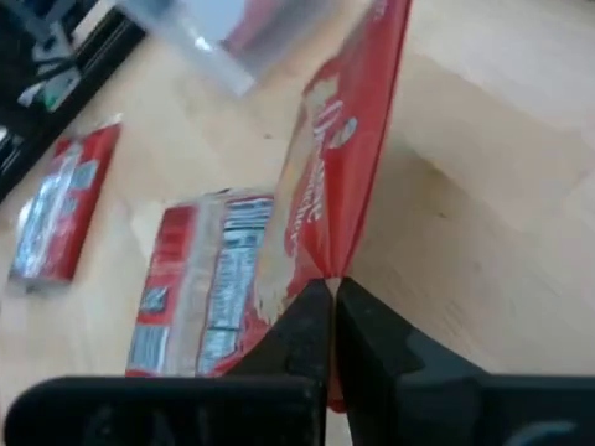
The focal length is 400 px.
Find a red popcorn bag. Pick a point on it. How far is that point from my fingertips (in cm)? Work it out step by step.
Where the fingertips would meet: pixel (324, 294), depth: about 10.9 cm
Red popcorn bag: pixel (58, 212), depth: about 37.9 cm
Ahead = object depth - fingertip depth = 37.9 - 10.9 = 27.0 cm
Right of the fingertips: about -22.6 cm
Down from the fingertips: about -3.1 cm
Distance = sqrt(ahead^2 + right^2 + down^2) = sqrt(27.0^2 + (-22.6)^2 + (-3.1)^2) = 35.3 cm
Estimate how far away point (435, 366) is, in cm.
6.0
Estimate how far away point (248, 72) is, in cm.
29.8
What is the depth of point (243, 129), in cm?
30.0
